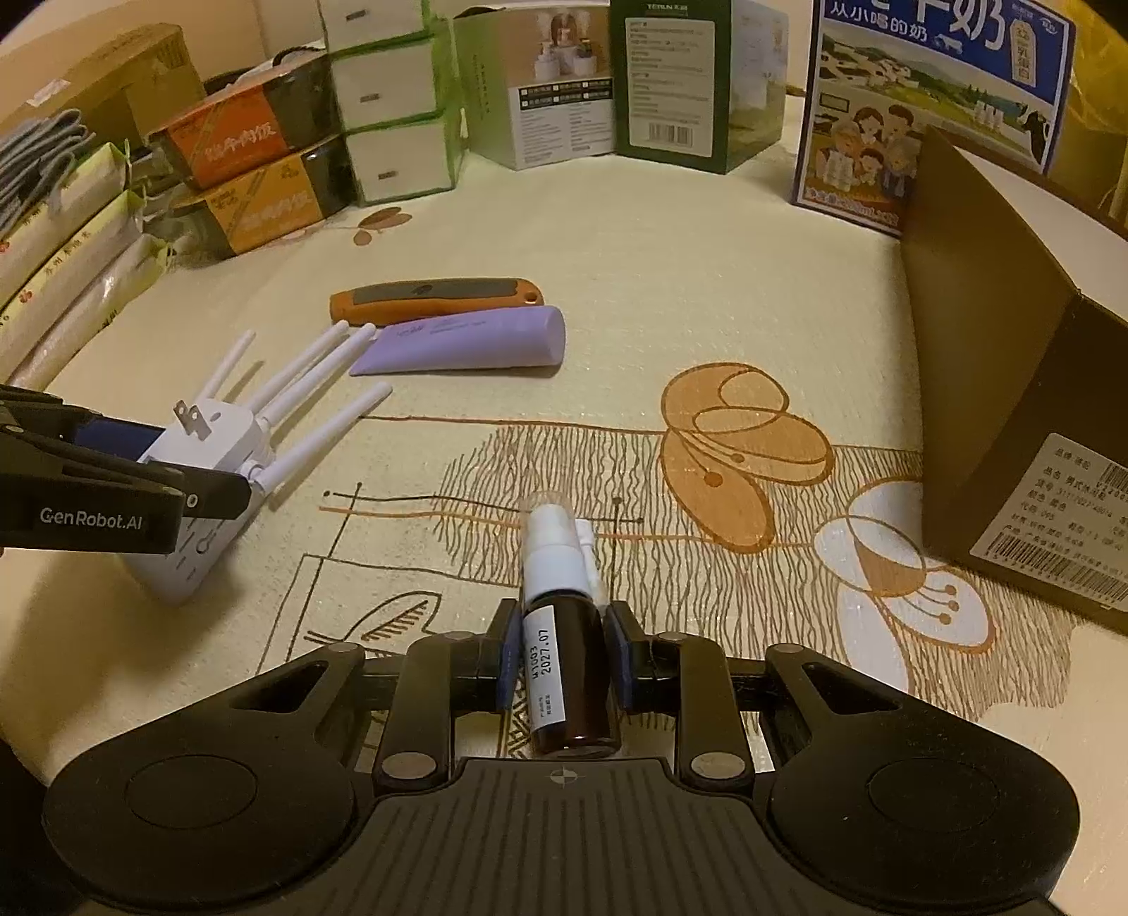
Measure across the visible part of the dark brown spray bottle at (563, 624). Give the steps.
True size ≈ 1.9 cm
Edge pixels: (523, 629), (600, 621)
Size in pixels = √((600 - 523)² + (629 - 621)²) = 77 px
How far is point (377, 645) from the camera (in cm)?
16.3
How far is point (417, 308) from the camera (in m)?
0.275
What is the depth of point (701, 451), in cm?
21.1
